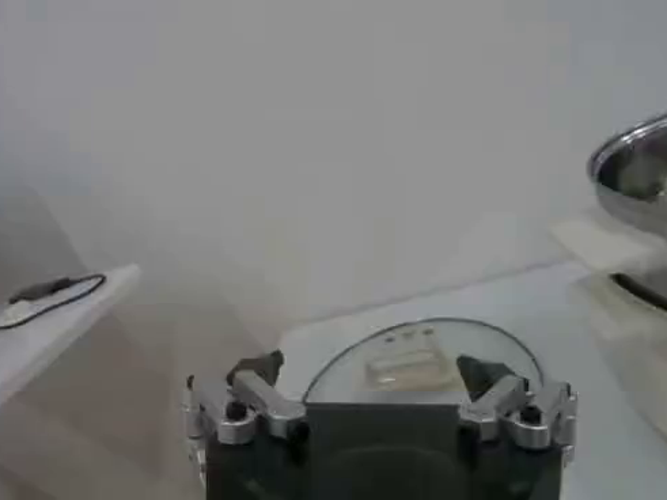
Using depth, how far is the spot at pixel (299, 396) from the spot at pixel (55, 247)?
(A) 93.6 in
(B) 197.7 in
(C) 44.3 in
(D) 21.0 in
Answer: (D)
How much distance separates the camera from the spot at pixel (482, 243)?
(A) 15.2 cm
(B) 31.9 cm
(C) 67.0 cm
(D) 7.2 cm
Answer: (C)
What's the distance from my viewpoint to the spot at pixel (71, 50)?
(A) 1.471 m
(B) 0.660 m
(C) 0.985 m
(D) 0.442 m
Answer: (B)
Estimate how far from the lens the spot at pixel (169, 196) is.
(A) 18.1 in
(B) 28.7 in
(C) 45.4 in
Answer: (B)
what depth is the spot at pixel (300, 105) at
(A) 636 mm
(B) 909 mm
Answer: (A)
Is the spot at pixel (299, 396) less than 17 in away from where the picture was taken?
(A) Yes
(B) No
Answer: (B)
